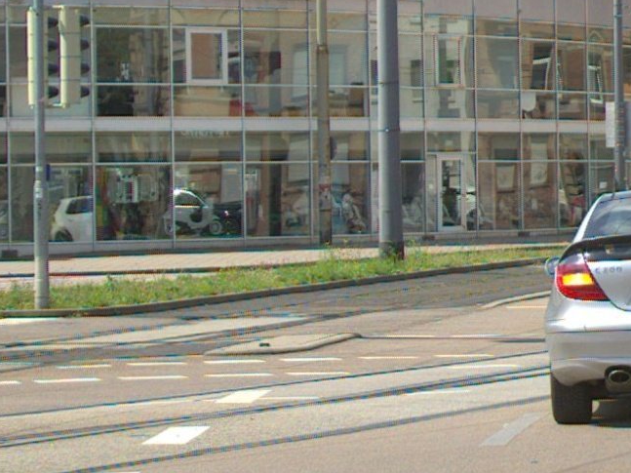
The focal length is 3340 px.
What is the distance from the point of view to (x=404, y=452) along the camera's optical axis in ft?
57.1

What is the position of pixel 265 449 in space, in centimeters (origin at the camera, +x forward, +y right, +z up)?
(1827, -27, -115)

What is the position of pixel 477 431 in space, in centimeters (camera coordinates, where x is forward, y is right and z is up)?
(1903, 92, -110)

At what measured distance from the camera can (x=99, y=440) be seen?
62.9ft

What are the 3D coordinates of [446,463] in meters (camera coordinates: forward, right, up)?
(16.64, 0.65, -1.12)

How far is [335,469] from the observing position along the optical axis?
16541mm

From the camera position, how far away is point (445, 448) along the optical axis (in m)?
17.8

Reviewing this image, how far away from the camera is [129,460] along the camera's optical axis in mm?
17827

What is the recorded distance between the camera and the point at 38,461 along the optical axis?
17.7m

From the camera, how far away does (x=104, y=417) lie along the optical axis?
21.0m

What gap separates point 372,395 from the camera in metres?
23.0

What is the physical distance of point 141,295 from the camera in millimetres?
38909
